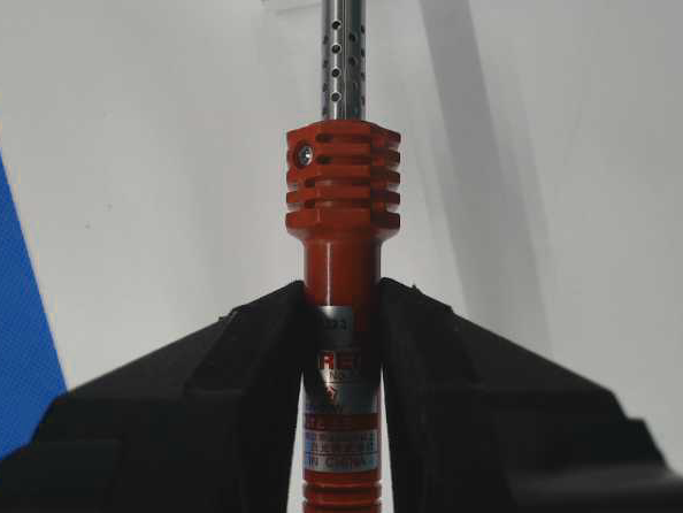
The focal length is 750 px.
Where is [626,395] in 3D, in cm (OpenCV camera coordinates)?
(8.3, 4.1, 21.7)

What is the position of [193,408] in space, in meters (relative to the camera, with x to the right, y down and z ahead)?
(-0.016, 0.017, 0.083)

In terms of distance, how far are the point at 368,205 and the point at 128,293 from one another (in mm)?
97

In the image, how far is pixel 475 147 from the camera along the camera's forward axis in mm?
207

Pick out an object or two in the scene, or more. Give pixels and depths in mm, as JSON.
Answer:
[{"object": "soldering iron", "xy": [342, 200], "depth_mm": 153}]

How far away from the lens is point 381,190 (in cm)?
15.5

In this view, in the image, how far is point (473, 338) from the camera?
0.110m

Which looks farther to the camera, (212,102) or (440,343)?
(212,102)

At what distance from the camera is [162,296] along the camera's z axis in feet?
0.720

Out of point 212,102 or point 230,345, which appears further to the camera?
point 212,102

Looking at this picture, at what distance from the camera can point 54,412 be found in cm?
8.2

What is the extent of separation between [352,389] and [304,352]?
13 millimetres

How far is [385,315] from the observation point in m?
0.140

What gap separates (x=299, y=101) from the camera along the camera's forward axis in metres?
0.208

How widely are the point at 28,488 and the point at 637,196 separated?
0.181 metres

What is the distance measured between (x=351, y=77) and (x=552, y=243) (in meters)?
0.085

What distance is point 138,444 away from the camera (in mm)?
78
